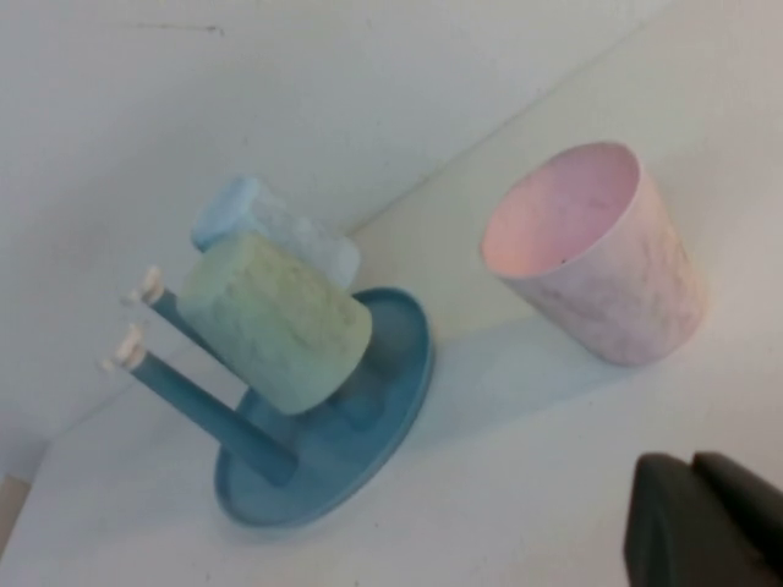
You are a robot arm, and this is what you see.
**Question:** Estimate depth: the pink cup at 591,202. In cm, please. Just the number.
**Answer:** 37.2

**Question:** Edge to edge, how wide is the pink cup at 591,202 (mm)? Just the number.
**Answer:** 69

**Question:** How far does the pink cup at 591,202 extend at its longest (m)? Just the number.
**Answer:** 0.107

